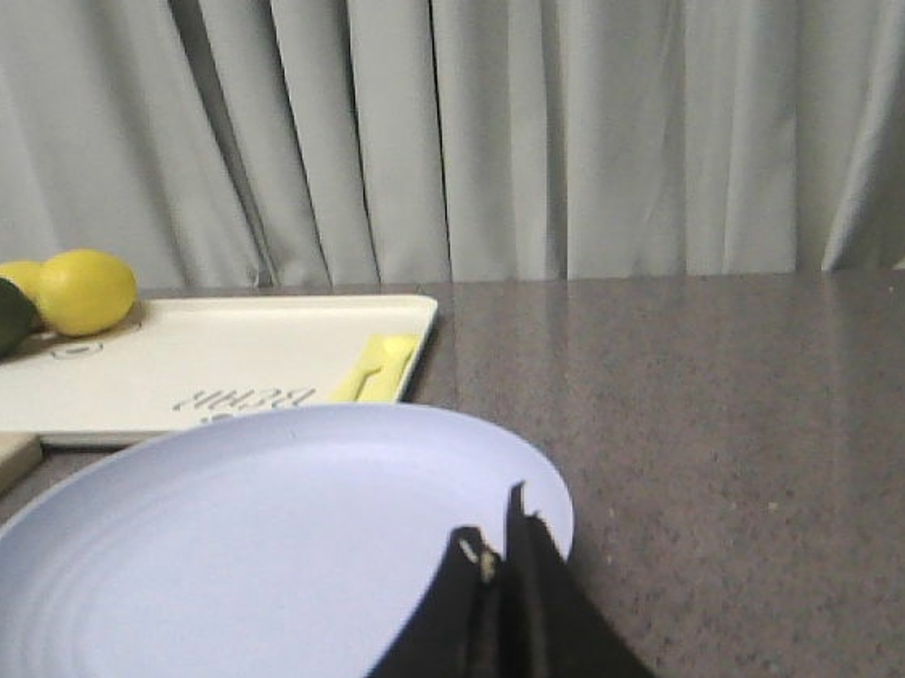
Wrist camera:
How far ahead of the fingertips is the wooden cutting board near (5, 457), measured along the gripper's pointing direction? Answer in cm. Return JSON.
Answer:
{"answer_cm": 27.1}
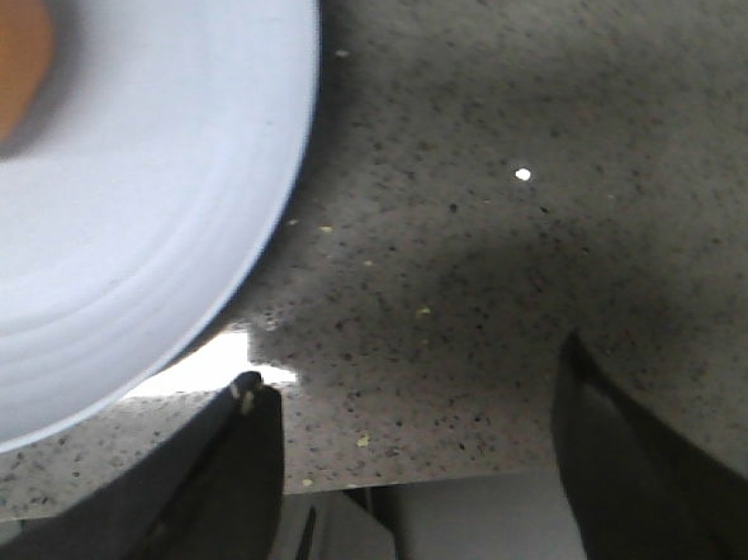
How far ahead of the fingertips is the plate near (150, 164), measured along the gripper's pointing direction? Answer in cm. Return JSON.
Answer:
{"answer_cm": 10.4}
